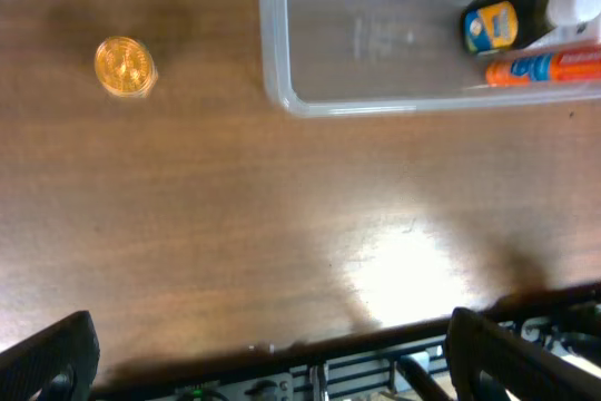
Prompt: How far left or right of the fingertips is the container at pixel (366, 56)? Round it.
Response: Right: 9 centimetres

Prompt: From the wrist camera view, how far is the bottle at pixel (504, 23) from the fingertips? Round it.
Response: 35 centimetres

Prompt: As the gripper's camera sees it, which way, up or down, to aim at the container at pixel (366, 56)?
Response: Up

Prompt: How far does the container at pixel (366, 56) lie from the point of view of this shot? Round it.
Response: 35 centimetres

